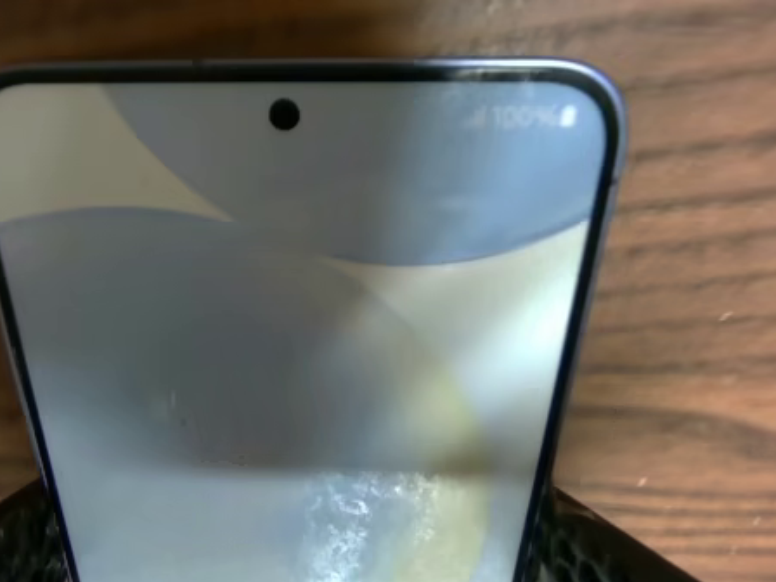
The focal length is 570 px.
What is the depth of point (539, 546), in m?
0.09
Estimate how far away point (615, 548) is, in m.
0.07
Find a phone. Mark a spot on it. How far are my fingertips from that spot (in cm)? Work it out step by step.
Where the fingertips would meet: pixel (299, 511), depth ~ 9.5 cm
Phone: pixel (293, 236), depth ~ 6.6 cm
Ahead = object depth - fingertip depth = 6.6 - 9.5 = -2.9 cm
Right of the fingertips ~ 0.0 cm
Down from the fingertips ~ -4.3 cm
Total distance = sqrt(ahead**2 + right**2 + down**2) = sqrt((-2.9)**2 + 0.0**2 + (-4.3)**2) = 5.2 cm
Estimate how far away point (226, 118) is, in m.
0.06
